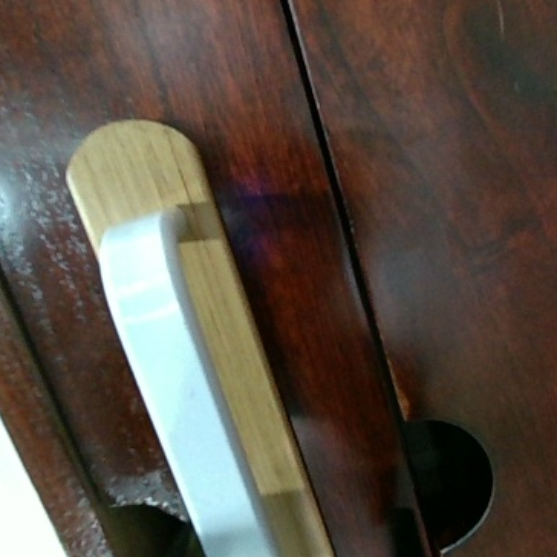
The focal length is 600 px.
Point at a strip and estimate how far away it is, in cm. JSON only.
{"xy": [267, 418], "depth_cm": 14.6}
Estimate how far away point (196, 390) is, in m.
0.112
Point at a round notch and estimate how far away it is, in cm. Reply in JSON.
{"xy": [453, 479], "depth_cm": 16.0}
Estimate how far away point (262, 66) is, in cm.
13.0
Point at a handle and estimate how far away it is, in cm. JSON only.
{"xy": [176, 357], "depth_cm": 11.0}
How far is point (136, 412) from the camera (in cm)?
14.8
